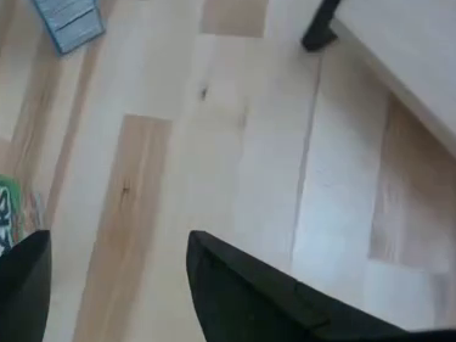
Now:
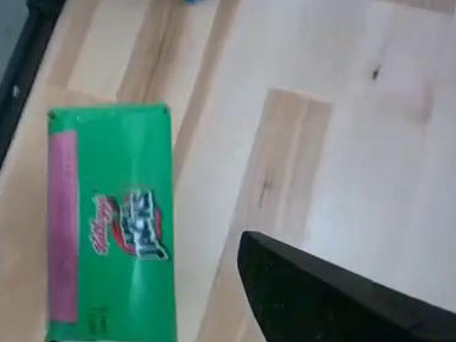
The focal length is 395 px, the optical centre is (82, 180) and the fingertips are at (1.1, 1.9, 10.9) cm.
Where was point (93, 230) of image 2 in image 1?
out of view
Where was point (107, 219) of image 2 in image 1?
out of view
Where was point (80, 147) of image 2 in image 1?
out of view
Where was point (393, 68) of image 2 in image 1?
[217, 87]
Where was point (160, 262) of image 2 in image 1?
out of view
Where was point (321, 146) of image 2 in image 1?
[165, 155]
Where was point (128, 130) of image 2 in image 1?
out of view
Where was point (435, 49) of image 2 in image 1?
[248, 67]
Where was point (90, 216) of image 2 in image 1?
out of view
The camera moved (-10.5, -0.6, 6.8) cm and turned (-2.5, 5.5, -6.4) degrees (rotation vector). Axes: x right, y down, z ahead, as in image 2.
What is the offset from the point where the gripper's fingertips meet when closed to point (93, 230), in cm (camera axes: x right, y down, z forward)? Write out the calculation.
Match in image 1: out of view, so can't triangulate
Estimated depth ~ 11.0 cm
Right of the camera = (x - centre x) * depth / focal length = (93 - 82) * 11.0 / 395 = 0.3 cm
Down from the camera = (y - centre y) * depth / focal length = (230 - 180) * 11.0 / 395 = 1.4 cm
Offset = (right, down, depth) - fingertips = (0.3, 1.4, 11.0) - (1.1, 1.9, 10.9) = (-0.8, -0.5, 0.1) cm
Is that point where the fingertips would close? yes
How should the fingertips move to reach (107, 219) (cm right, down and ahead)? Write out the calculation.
Match in image 1: out of view, so can't triangulate
Estimated depth ~ 11.0 cm
Right of the camera = (x - centre x) * depth / focal length = (107 - 82) * 11.0 / 395 = 0.7 cm
Down from the camera = (y - centre y) * depth / focal length = (219 - 180) * 11.0 / 395 = 1.1 cm
Offset = (right, down, depth) - fingertips = (0.7, 1.1, 11.0) - (1.1, 1.9, 10.9) = (-0.4, -0.8, 0.1) cm
Is that point where the fingertips would close? yes
